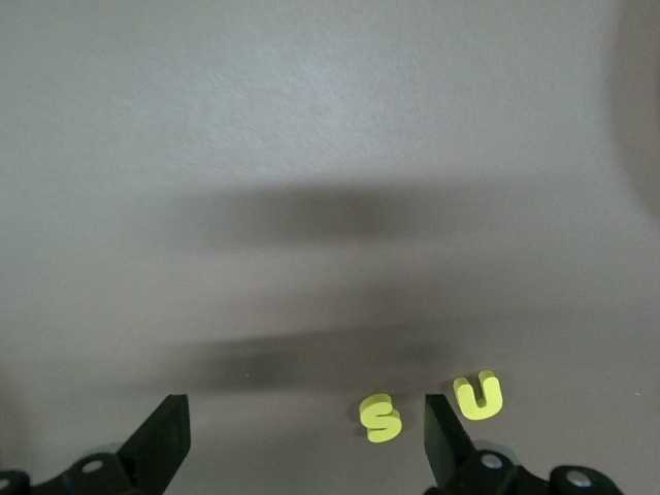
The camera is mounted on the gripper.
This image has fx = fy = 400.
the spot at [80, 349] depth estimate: 8.3in.
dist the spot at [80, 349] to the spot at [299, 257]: 5.0in.
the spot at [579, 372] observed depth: 8.7in.
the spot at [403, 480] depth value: 9.2in.
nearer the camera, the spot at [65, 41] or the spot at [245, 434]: The spot at [65, 41].
